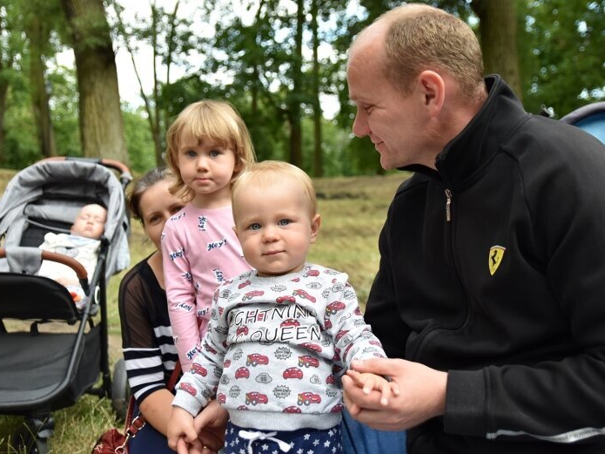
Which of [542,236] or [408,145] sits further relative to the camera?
[408,145]

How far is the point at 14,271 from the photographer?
11.3 ft

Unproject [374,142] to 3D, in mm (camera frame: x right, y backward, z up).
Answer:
(202, -1915, 236)

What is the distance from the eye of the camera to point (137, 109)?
147 feet

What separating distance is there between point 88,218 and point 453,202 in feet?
9.55

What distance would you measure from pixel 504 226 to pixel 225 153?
1.20 metres

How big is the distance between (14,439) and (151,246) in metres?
5.69

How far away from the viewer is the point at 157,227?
106 inches

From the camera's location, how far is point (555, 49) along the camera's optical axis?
17.5m

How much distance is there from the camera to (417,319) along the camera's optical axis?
1.85 m

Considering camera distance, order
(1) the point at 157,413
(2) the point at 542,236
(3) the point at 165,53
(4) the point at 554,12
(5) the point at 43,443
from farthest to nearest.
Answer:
1. (4) the point at 554,12
2. (3) the point at 165,53
3. (5) the point at 43,443
4. (1) the point at 157,413
5. (2) the point at 542,236

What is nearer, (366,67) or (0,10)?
(366,67)

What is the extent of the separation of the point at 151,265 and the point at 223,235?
0.32 m

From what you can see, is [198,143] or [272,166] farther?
[198,143]

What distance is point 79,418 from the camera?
382cm

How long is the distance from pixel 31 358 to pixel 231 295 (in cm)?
192

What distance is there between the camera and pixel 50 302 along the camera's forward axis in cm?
331

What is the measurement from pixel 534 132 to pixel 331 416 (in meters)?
0.89

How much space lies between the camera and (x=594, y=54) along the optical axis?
44.7 ft

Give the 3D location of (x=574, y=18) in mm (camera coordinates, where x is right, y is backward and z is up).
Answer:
(5838, -14724, 4459)

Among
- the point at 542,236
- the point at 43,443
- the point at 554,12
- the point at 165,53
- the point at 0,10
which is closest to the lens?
the point at 542,236

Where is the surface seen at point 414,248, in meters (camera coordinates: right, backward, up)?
(0.31, -1.92, -0.06)

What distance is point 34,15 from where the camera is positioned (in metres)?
11.4
